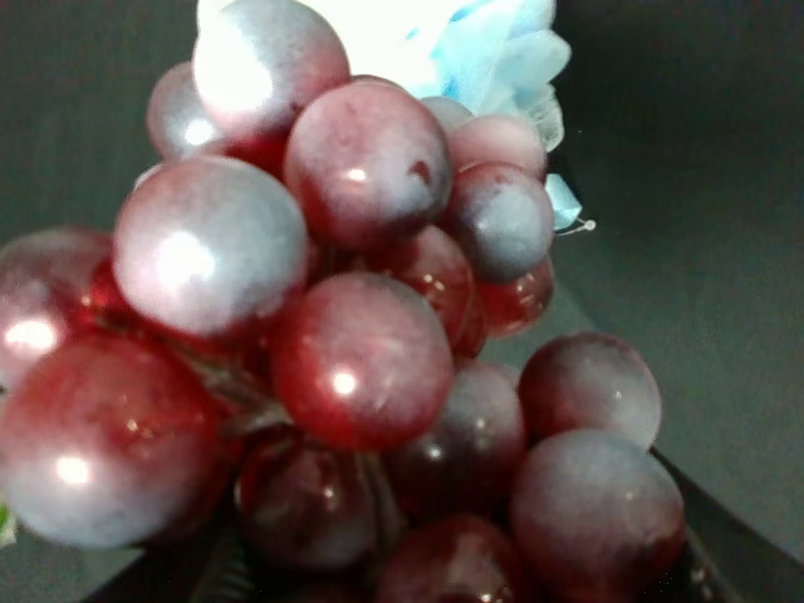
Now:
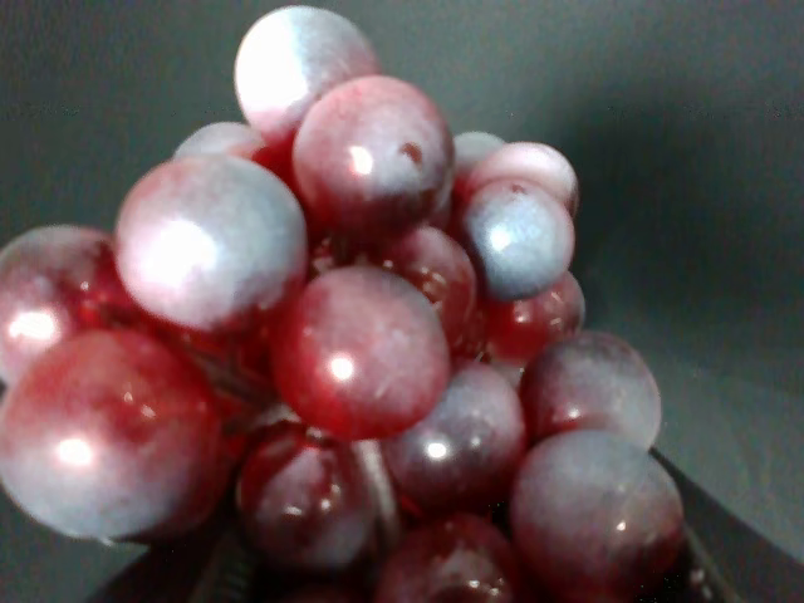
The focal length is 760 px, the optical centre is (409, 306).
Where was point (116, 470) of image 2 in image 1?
moved
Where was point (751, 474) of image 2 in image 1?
[686, 296]
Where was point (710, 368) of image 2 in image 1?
[672, 185]
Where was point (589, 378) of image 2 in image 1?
moved
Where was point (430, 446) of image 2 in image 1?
moved
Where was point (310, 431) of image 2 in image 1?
moved
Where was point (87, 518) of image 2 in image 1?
moved
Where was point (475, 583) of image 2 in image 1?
moved
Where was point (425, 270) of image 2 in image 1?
moved
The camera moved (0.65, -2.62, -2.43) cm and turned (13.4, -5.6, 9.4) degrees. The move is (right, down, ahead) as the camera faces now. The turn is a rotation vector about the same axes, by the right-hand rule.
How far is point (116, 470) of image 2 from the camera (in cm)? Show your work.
Match in image 1: it moved, so can't triangulate
Depth ≈ 7.3 cm
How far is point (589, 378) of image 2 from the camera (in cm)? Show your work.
Match in image 1: it moved, so can't triangulate
Depth ≈ 10.0 cm
